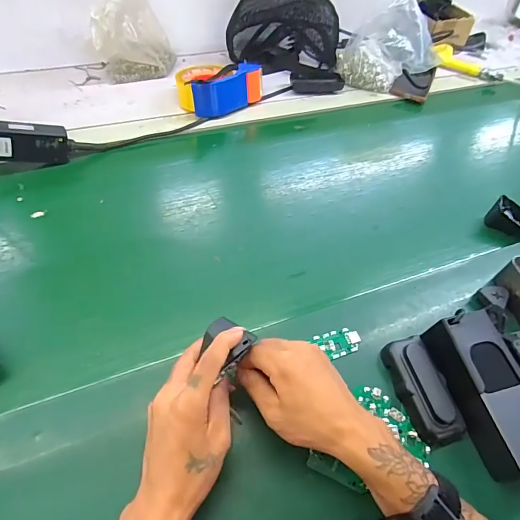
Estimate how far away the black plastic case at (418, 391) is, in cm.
41.2
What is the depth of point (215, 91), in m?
0.695
